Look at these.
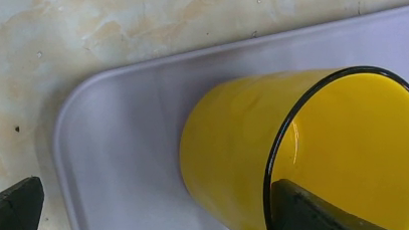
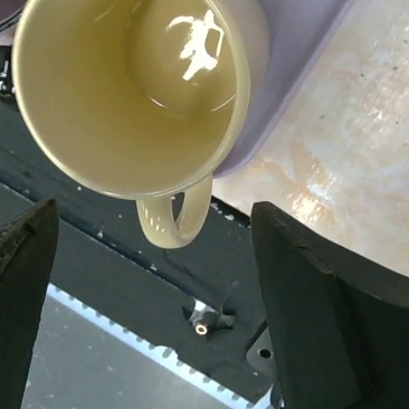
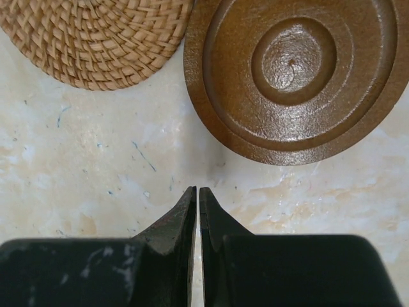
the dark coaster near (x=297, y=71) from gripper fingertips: 0.085 metres
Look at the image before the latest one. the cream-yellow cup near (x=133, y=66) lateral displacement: 0.013 metres to the left
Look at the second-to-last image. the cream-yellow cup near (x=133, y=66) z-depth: 0.225 metres
